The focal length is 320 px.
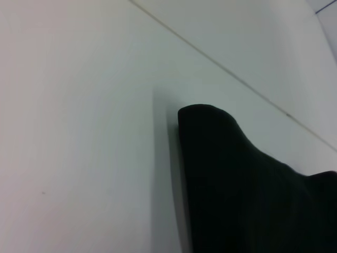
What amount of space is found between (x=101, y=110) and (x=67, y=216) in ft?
0.223

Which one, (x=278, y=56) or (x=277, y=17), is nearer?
(x=278, y=56)

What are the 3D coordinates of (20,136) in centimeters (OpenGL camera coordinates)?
(-6.8, -0.4, -15.2)

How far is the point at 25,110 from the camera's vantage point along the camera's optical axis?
15.9cm

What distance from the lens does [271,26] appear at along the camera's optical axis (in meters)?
0.562

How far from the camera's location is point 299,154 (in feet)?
1.350

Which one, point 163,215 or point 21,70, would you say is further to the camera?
point 163,215

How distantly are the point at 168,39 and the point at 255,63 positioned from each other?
18.3 cm

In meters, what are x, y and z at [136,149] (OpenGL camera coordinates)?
(-0.018, -0.013, -0.203)

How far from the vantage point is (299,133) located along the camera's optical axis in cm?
44.5

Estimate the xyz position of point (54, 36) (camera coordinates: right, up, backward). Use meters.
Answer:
(-0.066, 0.055, -0.194)

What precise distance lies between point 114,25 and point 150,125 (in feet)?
0.265

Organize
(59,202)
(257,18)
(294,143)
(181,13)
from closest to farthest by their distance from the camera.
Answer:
1. (59,202)
2. (181,13)
3. (294,143)
4. (257,18)

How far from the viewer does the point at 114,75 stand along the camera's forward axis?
21.7 centimetres

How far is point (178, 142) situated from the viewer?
23.9 cm

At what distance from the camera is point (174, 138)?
0.237m

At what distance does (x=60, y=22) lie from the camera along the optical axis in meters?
0.202

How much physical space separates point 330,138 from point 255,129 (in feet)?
0.899

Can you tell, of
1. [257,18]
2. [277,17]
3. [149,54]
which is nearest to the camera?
[149,54]

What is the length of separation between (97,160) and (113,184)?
16mm

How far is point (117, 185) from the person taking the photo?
7.11 inches

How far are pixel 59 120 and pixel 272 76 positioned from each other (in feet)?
1.199

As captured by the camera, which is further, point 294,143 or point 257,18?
point 257,18
